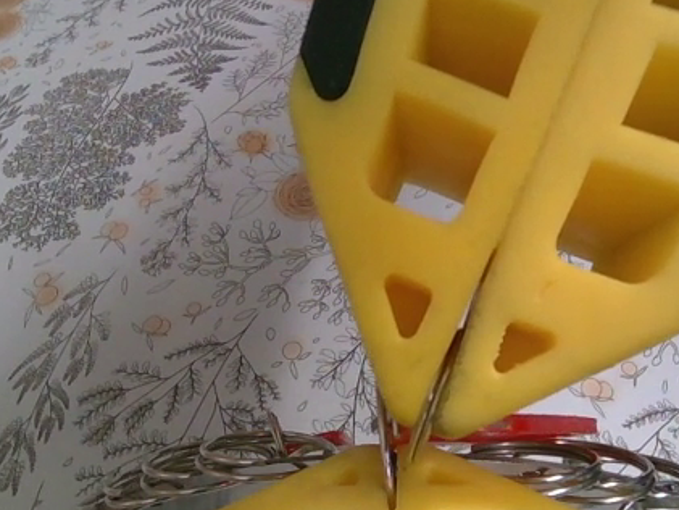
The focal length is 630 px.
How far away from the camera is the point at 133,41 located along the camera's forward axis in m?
0.454

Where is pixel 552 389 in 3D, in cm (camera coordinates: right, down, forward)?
(2.1, 1.4, 6.2)

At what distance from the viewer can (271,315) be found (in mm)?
302

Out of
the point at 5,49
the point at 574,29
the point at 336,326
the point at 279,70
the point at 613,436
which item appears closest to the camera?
the point at 574,29

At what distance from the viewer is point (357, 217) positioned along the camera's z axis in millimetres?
63

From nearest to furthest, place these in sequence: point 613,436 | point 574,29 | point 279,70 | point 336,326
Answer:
1. point 574,29
2. point 613,436
3. point 336,326
4. point 279,70

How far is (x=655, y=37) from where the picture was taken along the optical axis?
53mm

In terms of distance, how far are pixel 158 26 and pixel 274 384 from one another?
308mm

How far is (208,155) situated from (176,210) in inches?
1.73

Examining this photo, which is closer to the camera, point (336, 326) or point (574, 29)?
point (574, 29)

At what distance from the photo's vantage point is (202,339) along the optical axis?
0.977ft

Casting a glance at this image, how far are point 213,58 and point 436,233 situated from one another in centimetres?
40.6

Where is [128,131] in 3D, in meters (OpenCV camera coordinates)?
(-0.130, -0.076, 0.394)

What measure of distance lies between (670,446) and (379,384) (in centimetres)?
23.1

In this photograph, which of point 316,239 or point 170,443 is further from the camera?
point 316,239

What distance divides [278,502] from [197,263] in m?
0.260

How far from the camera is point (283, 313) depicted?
0.992 ft

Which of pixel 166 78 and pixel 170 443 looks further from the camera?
pixel 166 78

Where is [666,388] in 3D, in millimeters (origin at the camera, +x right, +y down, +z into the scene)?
(141, 57, 261)

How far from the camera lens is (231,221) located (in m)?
0.341

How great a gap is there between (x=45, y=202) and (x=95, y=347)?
108 mm

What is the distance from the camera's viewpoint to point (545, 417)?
0.808 ft

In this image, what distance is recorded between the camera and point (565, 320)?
2.34 inches
